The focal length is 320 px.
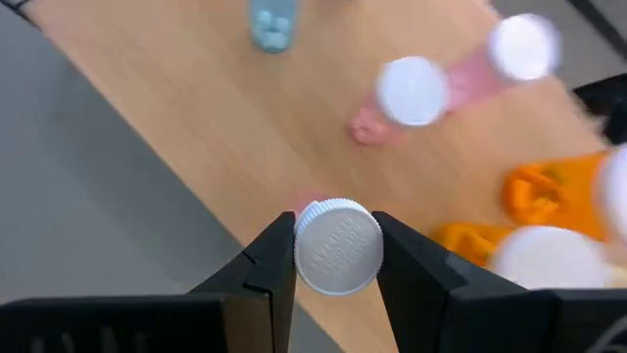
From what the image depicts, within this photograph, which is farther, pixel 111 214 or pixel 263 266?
pixel 111 214

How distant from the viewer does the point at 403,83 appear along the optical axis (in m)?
0.114

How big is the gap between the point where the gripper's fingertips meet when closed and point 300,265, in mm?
28

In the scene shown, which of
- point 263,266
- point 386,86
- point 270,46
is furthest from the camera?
point 270,46

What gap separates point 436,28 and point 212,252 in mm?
193

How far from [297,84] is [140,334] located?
0.154 meters

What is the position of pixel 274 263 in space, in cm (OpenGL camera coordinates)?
(-0.8, -1.9, -7.0)

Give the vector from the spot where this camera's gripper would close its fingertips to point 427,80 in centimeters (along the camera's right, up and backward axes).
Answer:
(3.1, 5.3, -0.5)

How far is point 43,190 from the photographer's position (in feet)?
0.661

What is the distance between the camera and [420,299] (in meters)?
0.071

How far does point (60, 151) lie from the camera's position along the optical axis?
0.204 meters

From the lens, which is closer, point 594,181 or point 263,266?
point 263,266

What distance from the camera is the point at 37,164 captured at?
0.202 m

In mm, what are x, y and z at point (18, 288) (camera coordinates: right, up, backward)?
(-182, -70, -195)

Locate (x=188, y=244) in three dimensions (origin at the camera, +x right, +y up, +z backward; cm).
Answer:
(-8.0, -4.5, -20.6)

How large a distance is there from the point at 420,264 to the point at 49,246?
23.0 centimetres

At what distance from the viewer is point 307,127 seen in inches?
6.79

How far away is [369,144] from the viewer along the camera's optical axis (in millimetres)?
174

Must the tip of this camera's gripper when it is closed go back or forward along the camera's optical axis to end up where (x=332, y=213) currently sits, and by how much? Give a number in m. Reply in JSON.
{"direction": "back", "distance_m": 0.025}

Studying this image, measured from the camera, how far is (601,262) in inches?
4.33

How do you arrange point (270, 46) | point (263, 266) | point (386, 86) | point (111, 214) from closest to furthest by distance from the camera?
1. point (263, 266)
2. point (386, 86)
3. point (270, 46)
4. point (111, 214)

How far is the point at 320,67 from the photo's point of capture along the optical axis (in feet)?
0.575

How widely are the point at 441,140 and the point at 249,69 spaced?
11.3cm

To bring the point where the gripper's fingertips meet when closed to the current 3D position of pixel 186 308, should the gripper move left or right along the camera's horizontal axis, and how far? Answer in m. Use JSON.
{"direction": "left", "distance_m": 0.024}

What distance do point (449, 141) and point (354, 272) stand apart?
0.405 feet

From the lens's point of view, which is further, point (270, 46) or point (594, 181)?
point (270, 46)
